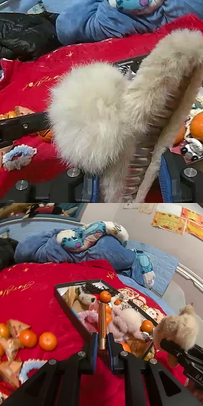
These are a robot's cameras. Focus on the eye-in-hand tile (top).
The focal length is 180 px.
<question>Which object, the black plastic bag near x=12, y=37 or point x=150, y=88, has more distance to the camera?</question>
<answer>the black plastic bag near x=12, y=37</answer>
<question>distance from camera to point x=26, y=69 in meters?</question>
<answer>0.703m</answer>
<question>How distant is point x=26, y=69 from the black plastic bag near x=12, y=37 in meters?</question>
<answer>0.235m</answer>
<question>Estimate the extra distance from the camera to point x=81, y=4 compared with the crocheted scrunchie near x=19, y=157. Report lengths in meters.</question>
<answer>0.475m</answer>
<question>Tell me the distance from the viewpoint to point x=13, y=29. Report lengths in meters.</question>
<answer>0.801m</answer>
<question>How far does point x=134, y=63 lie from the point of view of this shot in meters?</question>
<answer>0.386m</answer>
